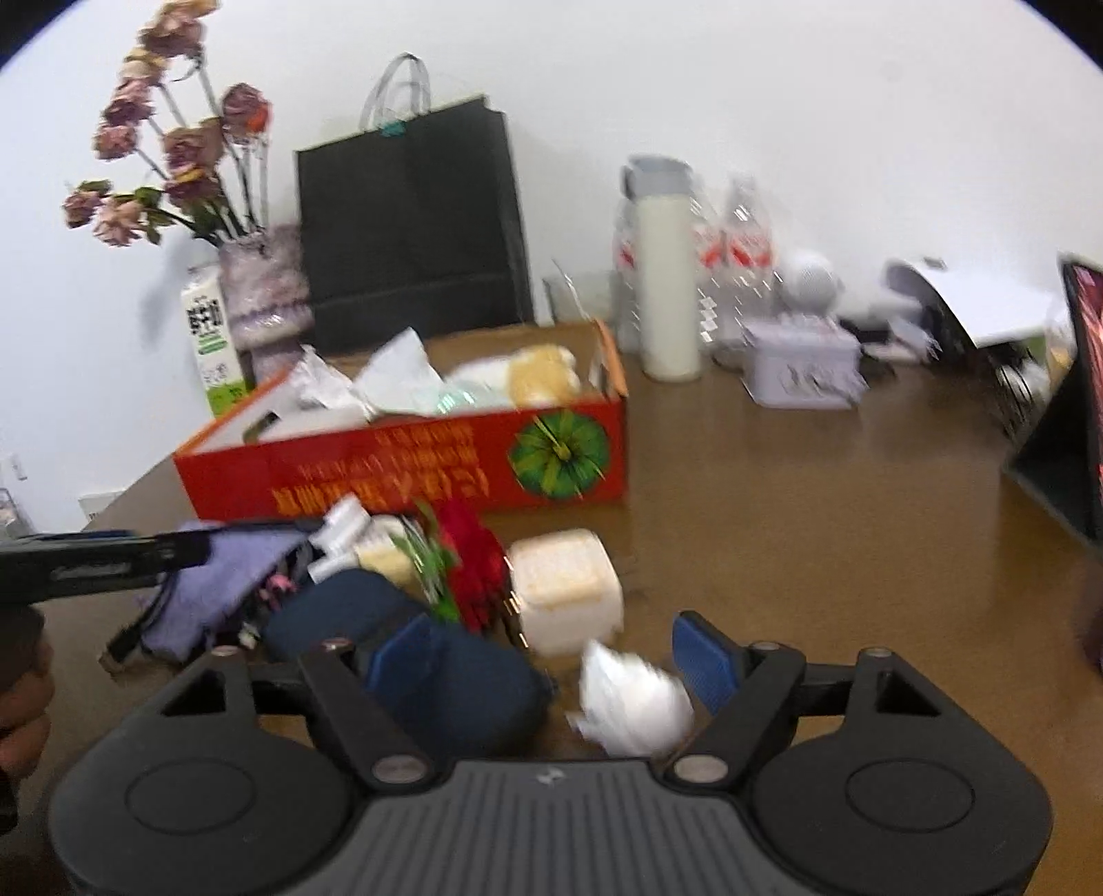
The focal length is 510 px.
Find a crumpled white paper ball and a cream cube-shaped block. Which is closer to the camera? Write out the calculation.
Crumpled white paper ball: at (635, 704), depth ≈ 16.2 cm
Cream cube-shaped block: at (566, 593), depth ≈ 20.3 cm
Depths: 16.2 < 20.3
Closer: crumpled white paper ball
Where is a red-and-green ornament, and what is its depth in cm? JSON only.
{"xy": [462, 566], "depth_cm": 20.7}
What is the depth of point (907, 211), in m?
0.478
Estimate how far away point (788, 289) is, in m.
0.524
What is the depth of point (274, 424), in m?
0.410
